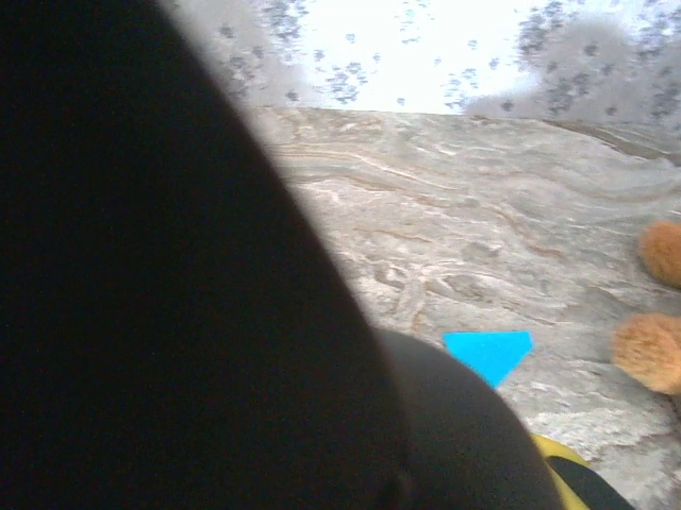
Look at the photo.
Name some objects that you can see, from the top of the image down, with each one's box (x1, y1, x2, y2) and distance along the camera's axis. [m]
1. orange fuzzy pom-pom: [611, 313, 681, 395], 0.251 m
2. blue triangular piece: [444, 332, 533, 388], 0.294 m

